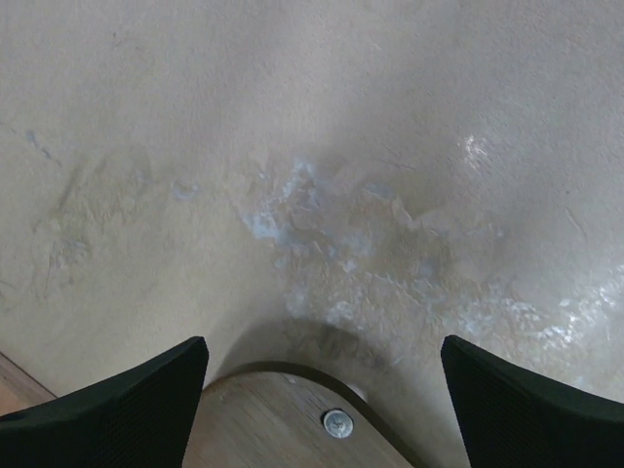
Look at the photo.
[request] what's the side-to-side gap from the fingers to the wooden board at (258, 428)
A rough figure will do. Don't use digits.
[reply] Twenty-eight millimetres left.
